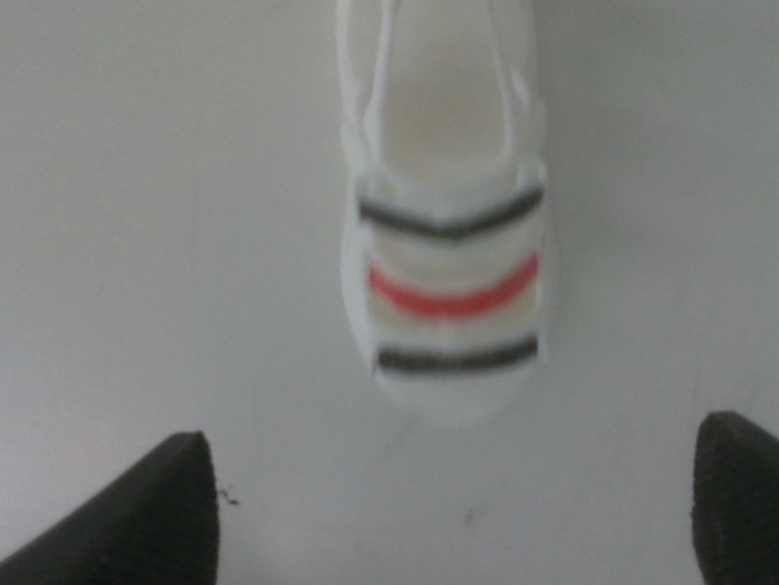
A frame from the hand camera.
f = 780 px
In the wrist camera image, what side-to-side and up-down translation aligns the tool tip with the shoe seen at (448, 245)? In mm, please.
2 mm to the left, 16 mm up
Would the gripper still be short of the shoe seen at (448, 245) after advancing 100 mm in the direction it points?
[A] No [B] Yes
[A]
